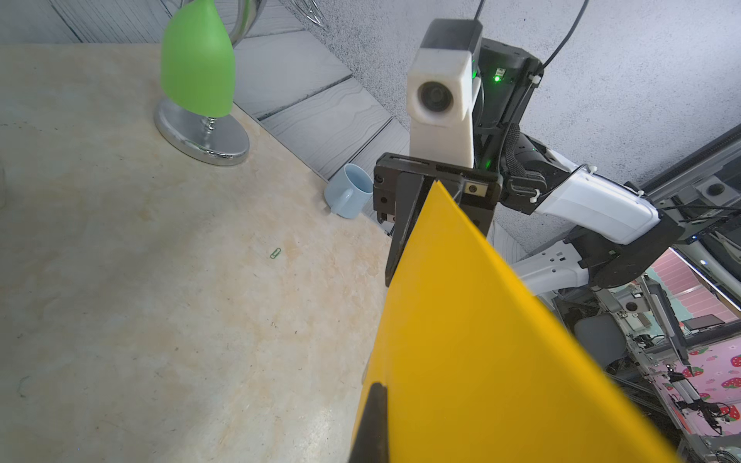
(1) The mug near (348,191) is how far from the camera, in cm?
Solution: The camera is 57.6 centimeters from the mug near (348,191).
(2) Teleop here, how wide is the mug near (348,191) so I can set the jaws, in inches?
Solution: The mug near (348,191): about 3.7 inches.
